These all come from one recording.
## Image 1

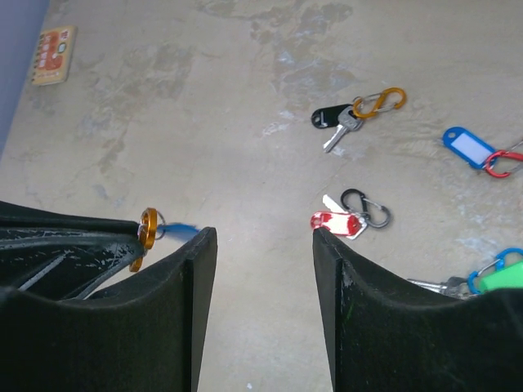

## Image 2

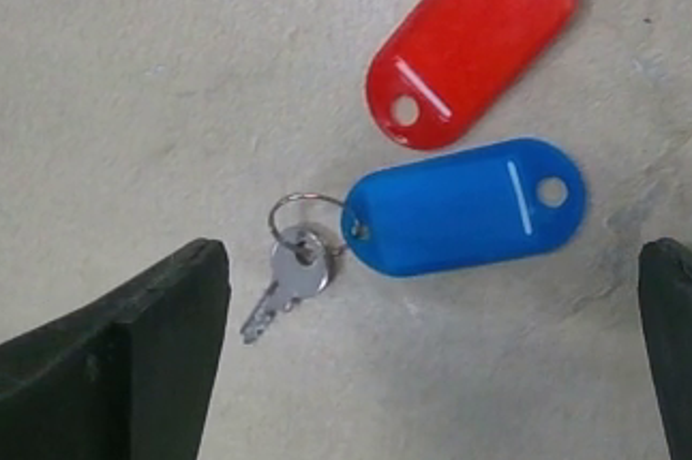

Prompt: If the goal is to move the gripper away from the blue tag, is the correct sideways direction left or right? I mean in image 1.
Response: Left.

